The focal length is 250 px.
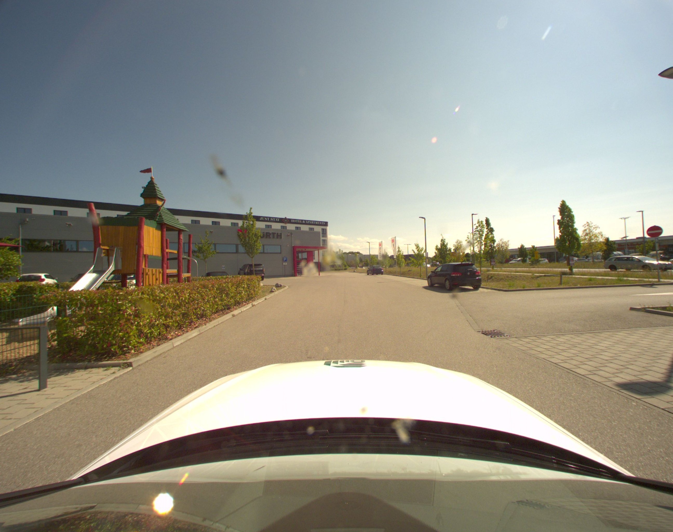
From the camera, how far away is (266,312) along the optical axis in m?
8.33

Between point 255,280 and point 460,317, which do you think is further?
point 255,280

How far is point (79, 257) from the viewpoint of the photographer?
24.3 meters

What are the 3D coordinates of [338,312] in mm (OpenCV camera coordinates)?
(-79, 1527, 8082)

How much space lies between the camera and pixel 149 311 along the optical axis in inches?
185

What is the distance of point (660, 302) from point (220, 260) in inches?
1343

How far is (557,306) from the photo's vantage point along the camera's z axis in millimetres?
7857

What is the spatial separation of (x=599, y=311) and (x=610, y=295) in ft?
13.0

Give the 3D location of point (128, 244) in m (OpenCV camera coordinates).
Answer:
(-7.13, -0.67, 8.44)

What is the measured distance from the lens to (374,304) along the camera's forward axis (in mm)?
9627

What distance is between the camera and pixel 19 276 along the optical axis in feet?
29.2

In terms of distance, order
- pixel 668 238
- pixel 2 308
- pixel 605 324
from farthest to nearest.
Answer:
1. pixel 668 238
2. pixel 605 324
3. pixel 2 308

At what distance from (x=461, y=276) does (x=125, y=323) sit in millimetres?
13410

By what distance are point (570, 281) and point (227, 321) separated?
17640 mm

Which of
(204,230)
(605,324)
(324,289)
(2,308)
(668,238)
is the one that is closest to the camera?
(2,308)

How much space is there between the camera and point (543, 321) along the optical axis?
19.8 feet

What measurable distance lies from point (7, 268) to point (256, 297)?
8.34 meters

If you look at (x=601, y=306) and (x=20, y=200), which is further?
(x=20, y=200)

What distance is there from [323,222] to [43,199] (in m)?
54.8

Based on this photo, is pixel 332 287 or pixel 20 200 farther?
pixel 20 200

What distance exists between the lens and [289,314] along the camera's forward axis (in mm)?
7800

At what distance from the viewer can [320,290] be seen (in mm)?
15631

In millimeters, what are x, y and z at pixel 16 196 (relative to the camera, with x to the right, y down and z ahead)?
(-53519, -11027, 41505)
